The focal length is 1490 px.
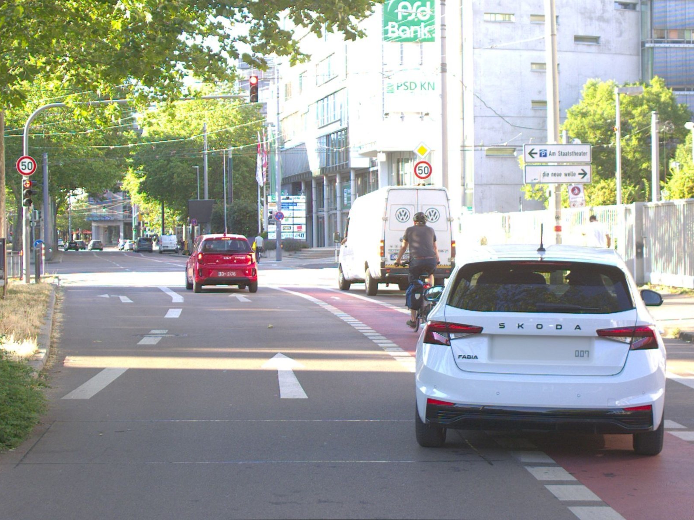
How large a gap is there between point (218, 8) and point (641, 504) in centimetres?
1316

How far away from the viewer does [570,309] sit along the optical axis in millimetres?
9625

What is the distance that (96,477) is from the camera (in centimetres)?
915

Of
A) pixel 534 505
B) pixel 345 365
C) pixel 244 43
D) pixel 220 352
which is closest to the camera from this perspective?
pixel 534 505

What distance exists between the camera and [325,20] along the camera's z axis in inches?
839

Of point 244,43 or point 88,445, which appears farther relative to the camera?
point 244,43

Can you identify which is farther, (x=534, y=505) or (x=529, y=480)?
(x=529, y=480)

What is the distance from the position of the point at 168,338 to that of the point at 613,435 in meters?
12.0

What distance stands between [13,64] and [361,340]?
5.86 metres

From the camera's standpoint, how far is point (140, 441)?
35.0ft

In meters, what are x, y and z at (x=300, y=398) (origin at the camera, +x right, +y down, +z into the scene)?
(-0.42, 1.24, 13.43)

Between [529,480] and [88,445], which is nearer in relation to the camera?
[529,480]

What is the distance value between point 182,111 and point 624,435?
2614 centimetres

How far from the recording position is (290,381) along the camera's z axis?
15.1m

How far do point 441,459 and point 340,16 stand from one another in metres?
11.8

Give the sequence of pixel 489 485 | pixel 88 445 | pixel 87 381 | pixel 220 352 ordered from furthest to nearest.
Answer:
1. pixel 220 352
2. pixel 87 381
3. pixel 88 445
4. pixel 489 485

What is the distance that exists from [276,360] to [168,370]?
1.78m

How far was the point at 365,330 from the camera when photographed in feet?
73.9

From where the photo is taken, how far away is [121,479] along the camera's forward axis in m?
9.14

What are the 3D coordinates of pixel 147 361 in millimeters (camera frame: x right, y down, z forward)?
(-2275, 1152, 16922)

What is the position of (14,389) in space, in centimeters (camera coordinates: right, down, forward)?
(-231, 90, 1030)

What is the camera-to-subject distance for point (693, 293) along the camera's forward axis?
3127 cm

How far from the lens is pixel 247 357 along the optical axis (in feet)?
57.6
